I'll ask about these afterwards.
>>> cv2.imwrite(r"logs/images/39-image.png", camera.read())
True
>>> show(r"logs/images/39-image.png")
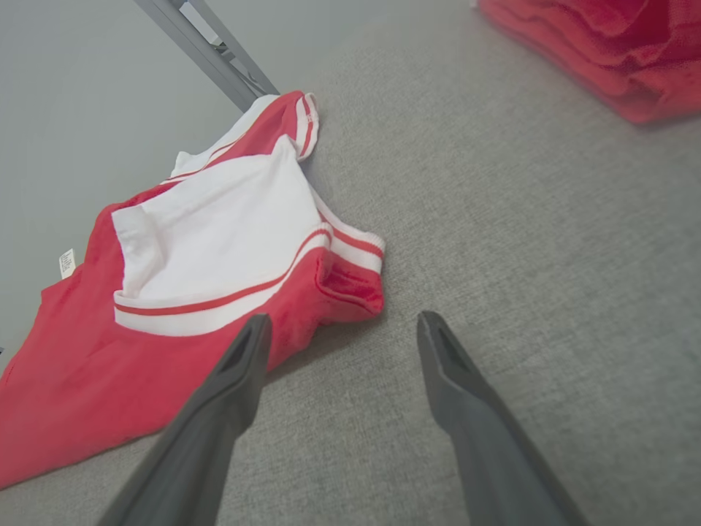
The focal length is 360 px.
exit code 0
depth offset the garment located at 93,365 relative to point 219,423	15.6 cm.
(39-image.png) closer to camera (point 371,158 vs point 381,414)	Point 381,414.
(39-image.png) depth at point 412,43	22.4 cm.
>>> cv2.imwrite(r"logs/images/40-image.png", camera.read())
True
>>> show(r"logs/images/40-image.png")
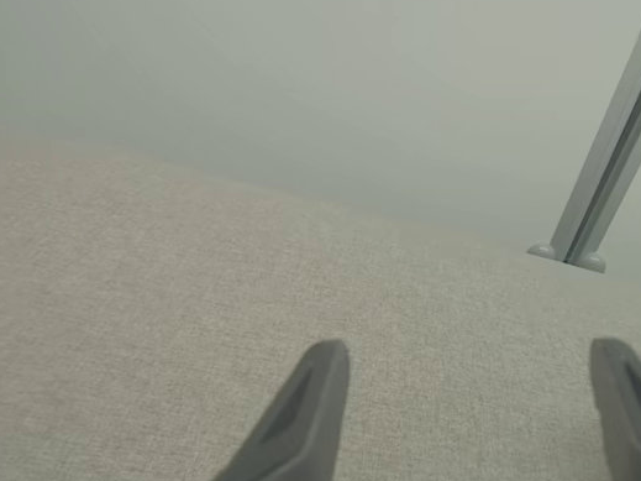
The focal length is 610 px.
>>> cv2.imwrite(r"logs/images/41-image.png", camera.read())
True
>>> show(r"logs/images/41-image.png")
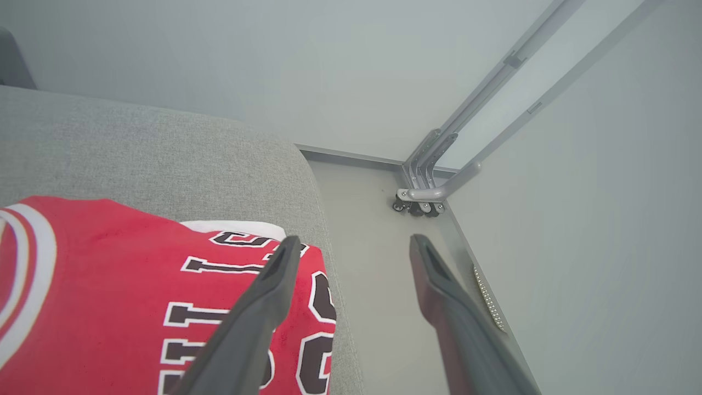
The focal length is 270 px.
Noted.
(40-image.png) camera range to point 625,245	75.1 cm.
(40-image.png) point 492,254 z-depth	43.5 cm.
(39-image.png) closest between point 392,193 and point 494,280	Point 494,280.
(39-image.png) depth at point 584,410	8.8 cm.
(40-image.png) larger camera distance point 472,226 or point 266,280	Point 472,226.
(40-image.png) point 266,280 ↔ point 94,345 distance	9.3 cm.
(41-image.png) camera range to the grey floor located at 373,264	76.1 cm.
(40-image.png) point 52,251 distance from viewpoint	33.7 cm.
